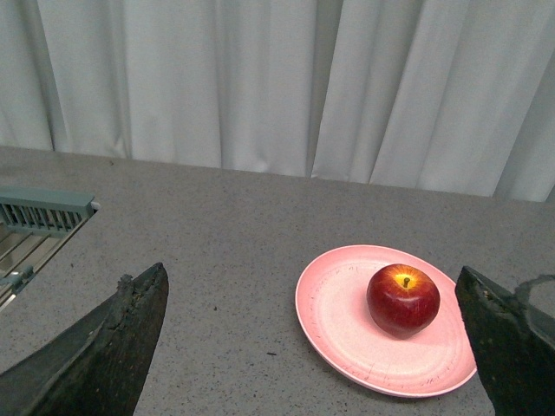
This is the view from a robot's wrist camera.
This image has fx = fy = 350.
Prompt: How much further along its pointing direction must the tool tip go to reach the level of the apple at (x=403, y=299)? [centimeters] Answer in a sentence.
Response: Looking down the gripper's axis, the fingertips are behind the apple at (x=403, y=299) by 20.3 cm.

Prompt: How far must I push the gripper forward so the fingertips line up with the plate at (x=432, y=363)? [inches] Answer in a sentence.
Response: In the gripper's forward direction, the gap from the tips to the plate at (x=432, y=363) measures 6.8 in.

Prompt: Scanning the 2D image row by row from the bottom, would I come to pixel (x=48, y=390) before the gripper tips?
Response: Yes.

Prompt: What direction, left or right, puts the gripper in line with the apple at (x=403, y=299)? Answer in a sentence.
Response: Aligning the TCP with the apple at (x=403, y=299) requires a shift to the right.

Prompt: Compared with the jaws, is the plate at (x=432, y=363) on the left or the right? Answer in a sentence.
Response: In the photo, the plate at (x=432, y=363) is found to the right of the gripper.

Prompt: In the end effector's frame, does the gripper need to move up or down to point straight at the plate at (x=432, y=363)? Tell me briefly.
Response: It's down in the gripper's frame.

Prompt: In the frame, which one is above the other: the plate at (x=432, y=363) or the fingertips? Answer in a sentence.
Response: The fingertips appear above the plate at (x=432, y=363) in the frame.

